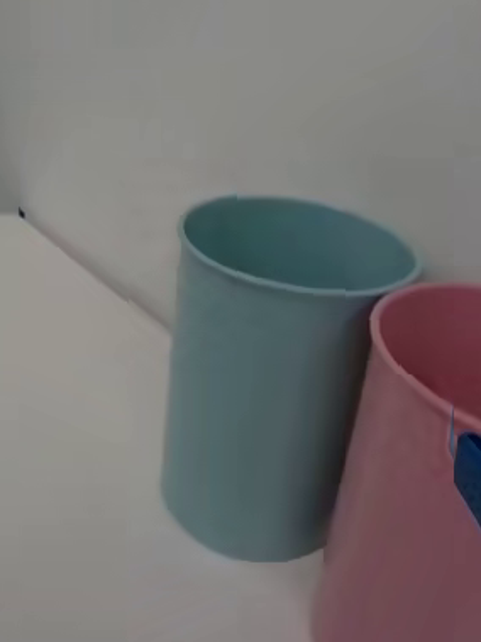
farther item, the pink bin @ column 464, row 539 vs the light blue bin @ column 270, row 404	The light blue bin.
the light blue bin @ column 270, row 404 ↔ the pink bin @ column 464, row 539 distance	0.142 m.
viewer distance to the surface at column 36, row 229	0.948 m.
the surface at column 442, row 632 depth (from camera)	0.349 m.
